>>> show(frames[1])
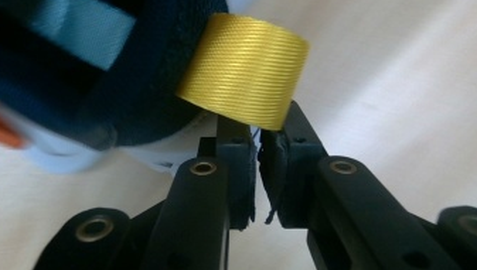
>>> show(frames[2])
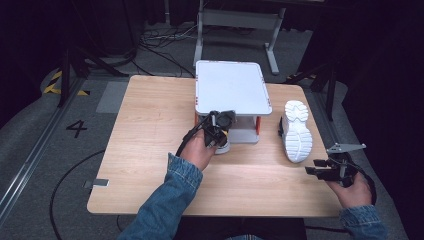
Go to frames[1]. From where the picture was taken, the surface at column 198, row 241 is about 5.7 centimeters away.
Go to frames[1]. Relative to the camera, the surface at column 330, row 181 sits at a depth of 7.4 centimeters.
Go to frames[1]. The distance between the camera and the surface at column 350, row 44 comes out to 18.4 centimeters.
